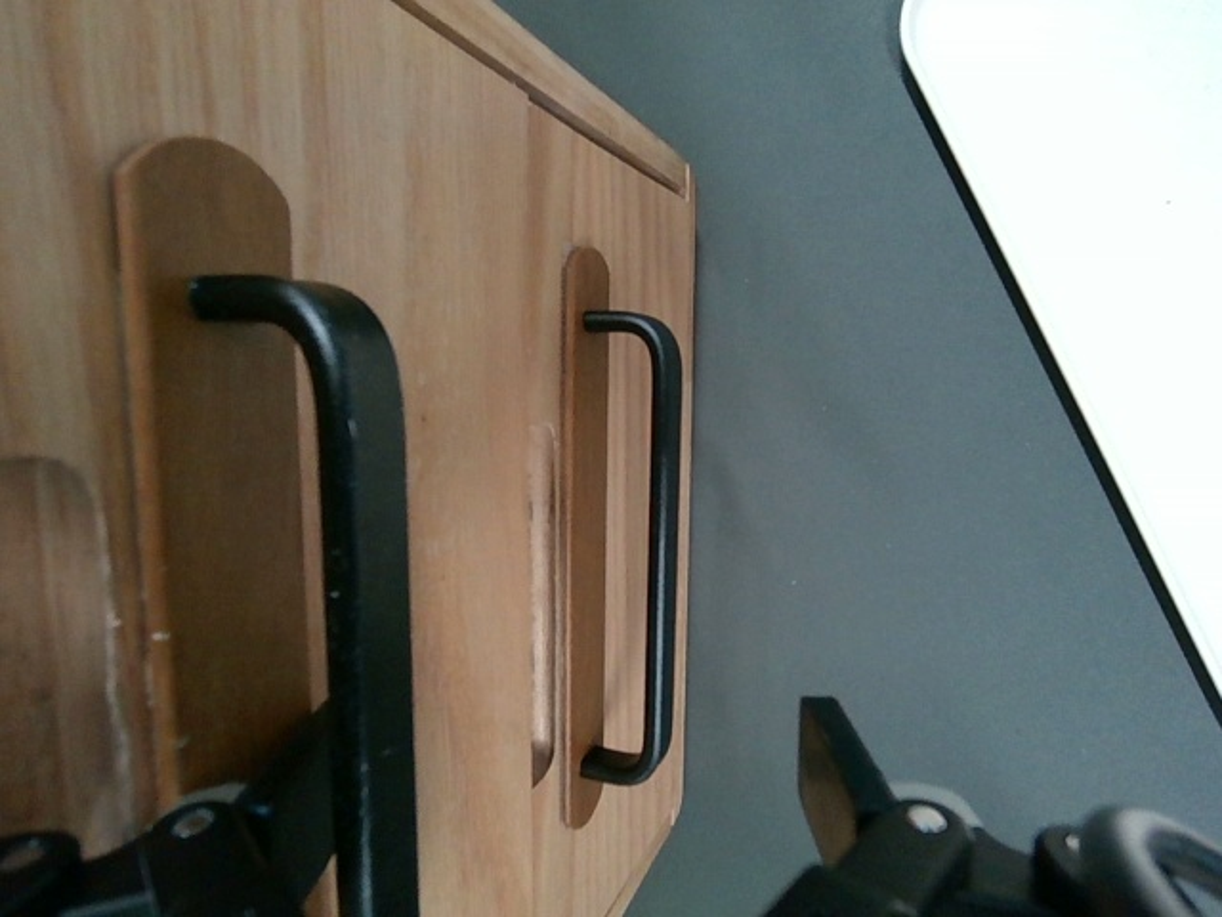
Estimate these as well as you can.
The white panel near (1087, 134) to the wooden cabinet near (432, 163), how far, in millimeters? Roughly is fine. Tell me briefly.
Looks like 269 mm.
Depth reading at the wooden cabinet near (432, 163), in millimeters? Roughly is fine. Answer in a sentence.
It's roughly 176 mm from the lens.
